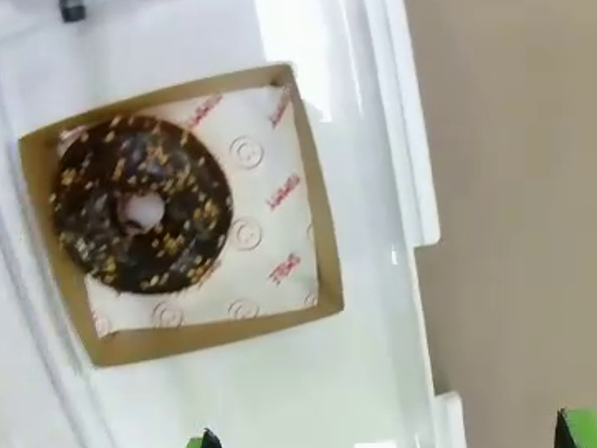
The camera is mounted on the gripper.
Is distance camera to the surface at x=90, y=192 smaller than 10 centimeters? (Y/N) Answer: N
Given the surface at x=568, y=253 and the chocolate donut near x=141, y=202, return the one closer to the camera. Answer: chocolate donut near x=141, y=202
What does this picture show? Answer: A chocolate donut with chopped bits on top sits on printed paper in a cardboard box, which rests on a shiny white surface.
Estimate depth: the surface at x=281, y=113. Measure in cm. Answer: 29.8
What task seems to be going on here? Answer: The gripper seems to be moving in to pick up or handle the food or its box.
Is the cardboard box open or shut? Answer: Open
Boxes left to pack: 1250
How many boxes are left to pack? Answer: There are 1250 boxes left to pack.
